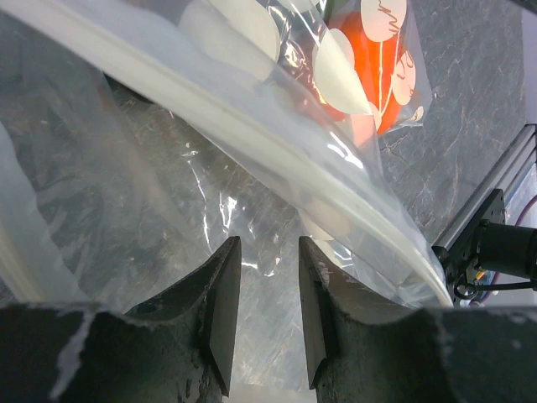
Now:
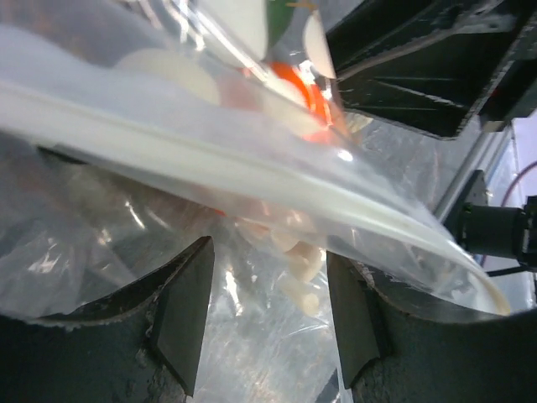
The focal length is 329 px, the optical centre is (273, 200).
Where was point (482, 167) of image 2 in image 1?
[501, 186]
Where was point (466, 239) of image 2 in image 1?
[479, 254]
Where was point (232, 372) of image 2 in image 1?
[249, 344]
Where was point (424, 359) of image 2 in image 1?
on the gripper
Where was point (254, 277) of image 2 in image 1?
[278, 259]
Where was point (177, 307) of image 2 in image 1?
on the gripper
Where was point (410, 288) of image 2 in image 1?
on the gripper
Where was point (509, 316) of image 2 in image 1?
on the gripper
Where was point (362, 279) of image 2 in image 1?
on the gripper
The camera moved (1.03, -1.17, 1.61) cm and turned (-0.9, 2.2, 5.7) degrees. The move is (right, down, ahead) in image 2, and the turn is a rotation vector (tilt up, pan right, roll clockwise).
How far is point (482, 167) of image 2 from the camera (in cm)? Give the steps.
Same point in image 1: (501, 186)
Lens distortion: small
Corrected for the turn = (501, 186) rotated by (0.9, -2.2, -5.7) degrees = (480, 160)
Disparity in y = 160 − 167 = -7 px, too small to triangulate
Depth ≈ 49.4 cm
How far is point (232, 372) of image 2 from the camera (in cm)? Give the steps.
Same point in image 1: (249, 344)
Lens distortion: small
Corrected for the turn = (249, 344) rotated by (0.9, -2.2, -5.7) degrees = (251, 341)
Disparity in y = 341 − 372 = -31 px
Pixels from centre = 341 − 200 = 141 px
Depth = (focal length × move down − pixels from centre × move ahead) ÷ disparity = (329 × (-1.17) − 141 × 1.61) ÷ (-31) = (-384.93 − 227.01) ÷ (-31) = -611.94 ÷ (-31) = 19.7 cm
